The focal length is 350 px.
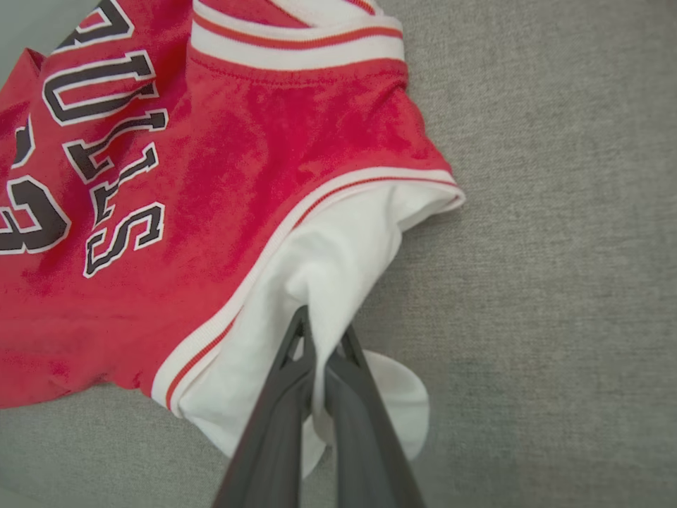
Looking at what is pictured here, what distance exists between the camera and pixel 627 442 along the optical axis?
0.108 metres

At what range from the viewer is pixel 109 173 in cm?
18.5

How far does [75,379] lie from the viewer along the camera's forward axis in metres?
0.164

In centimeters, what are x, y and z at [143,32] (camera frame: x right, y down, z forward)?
(-9.7, -11.0, 16.4)

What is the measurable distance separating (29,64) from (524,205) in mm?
311

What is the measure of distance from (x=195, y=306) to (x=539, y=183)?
0.450ft

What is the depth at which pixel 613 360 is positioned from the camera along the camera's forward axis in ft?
0.367

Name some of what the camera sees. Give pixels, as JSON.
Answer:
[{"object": "white sleeve", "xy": [326, 275]}]

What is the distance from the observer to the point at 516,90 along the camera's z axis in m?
0.125

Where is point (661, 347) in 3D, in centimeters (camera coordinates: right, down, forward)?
(9.6, 2.8, 10.8)

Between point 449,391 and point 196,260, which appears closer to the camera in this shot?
point 449,391

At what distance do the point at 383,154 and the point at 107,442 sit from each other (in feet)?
0.675

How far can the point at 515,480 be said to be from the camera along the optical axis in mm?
117

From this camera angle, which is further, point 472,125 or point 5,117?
point 5,117

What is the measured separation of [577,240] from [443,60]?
81mm

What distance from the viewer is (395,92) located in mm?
131

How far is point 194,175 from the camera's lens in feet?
0.508
